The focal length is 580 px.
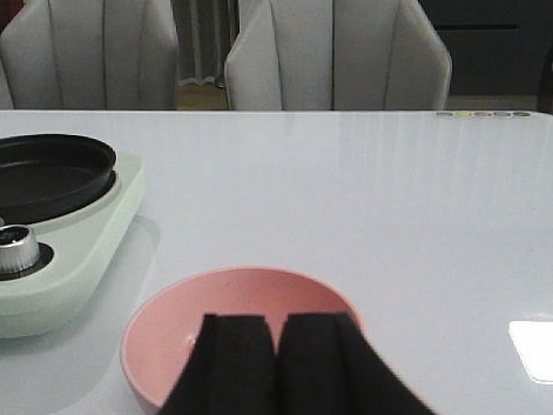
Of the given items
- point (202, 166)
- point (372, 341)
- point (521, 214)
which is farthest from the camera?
point (202, 166)

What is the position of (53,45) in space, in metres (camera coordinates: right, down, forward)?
(-0.614, -0.446, 1.584)

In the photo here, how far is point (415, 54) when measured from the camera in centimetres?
122.9

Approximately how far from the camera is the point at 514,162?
0.706m

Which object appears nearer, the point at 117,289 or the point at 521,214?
the point at 117,289

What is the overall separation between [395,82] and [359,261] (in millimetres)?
851

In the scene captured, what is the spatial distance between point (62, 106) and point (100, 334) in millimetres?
1361

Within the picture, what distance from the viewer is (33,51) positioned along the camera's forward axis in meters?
1.550

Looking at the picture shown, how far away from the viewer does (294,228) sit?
1.843ft

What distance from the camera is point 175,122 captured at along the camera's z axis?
34.21 inches

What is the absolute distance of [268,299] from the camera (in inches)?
15.07

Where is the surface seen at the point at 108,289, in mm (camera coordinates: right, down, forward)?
(-136, 67, 469)

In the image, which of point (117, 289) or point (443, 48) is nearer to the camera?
point (117, 289)

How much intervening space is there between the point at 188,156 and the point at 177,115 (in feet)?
0.595

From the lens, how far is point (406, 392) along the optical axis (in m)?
0.085

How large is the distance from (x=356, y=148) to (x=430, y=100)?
520 millimetres

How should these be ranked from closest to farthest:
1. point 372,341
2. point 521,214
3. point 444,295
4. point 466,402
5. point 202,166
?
point 466,402
point 372,341
point 444,295
point 521,214
point 202,166

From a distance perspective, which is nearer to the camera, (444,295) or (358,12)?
(444,295)

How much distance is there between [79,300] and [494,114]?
0.704m

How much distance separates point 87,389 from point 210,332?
0.985 ft

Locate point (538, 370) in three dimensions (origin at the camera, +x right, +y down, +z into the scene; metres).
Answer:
(0.169, 0.105, 0.381)

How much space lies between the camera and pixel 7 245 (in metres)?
0.375

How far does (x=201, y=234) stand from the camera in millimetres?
554
